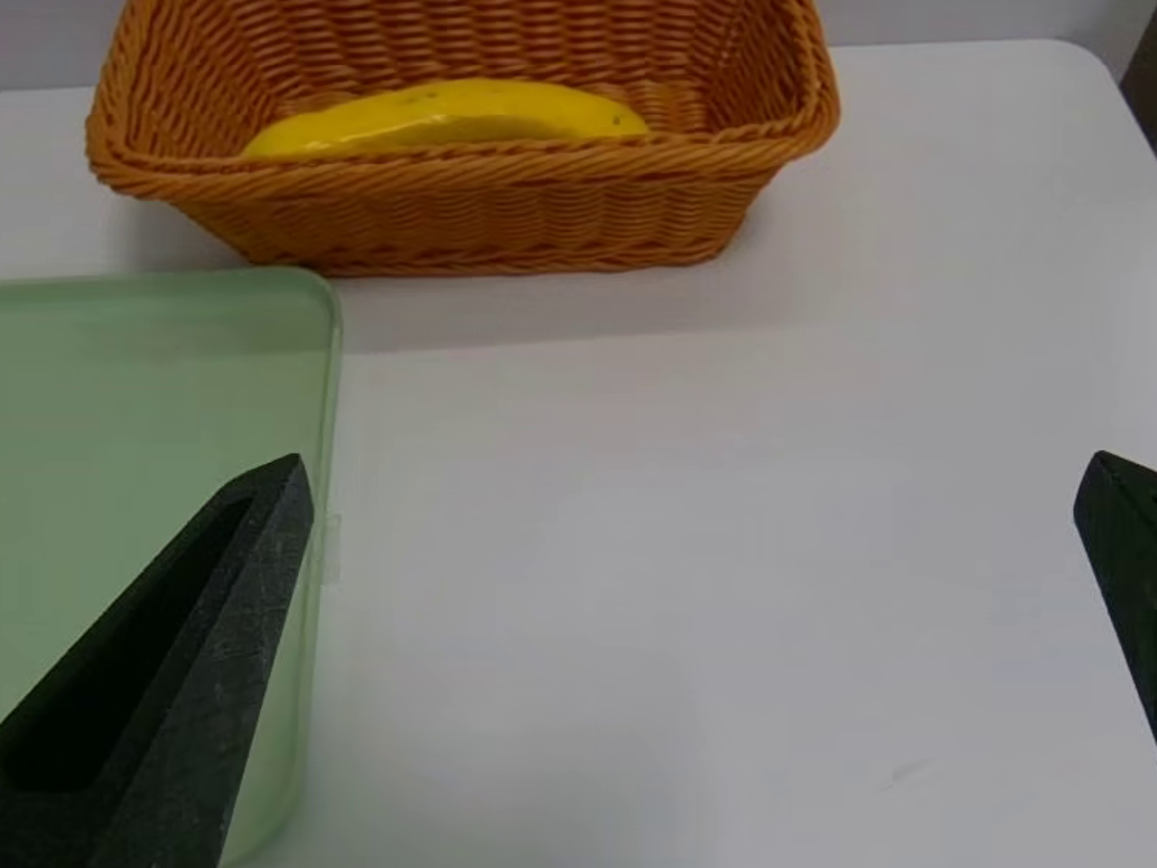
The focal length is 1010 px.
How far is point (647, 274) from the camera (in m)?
0.465
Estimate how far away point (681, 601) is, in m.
0.373
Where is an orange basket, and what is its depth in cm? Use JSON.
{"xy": [255, 45], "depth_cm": 49.9}
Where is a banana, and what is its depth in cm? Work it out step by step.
Position in the image: (467, 110)
Endpoints: (269, 126), (618, 102)
Apparent size = √((618 − 269)² + (126 − 102)²) = 350 px
Physical size ≈ 15.5 cm
Depth = focal length × physical size ÷ apparent size = 1010 × 15.5 ÷ 350 = 44.7 cm
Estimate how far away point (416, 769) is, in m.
0.339
